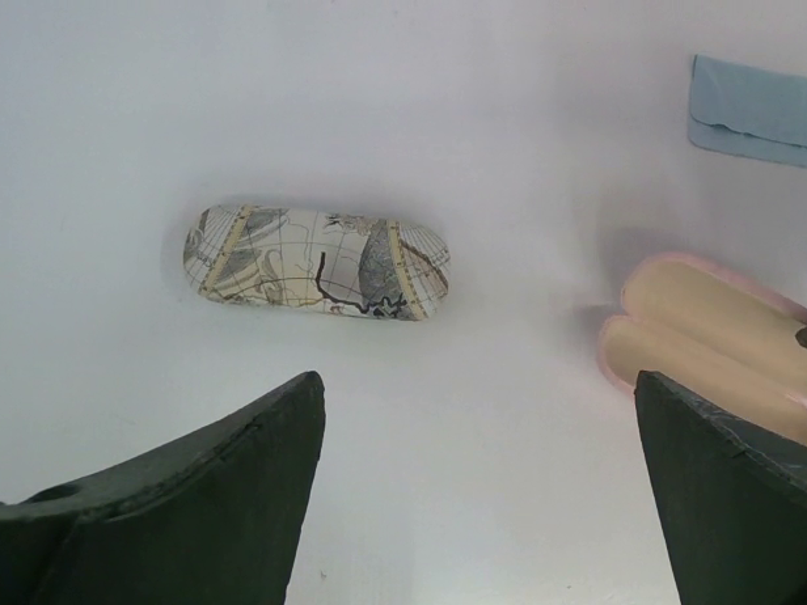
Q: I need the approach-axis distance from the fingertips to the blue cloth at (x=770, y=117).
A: 30.4 centimetres
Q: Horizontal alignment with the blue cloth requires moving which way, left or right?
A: right
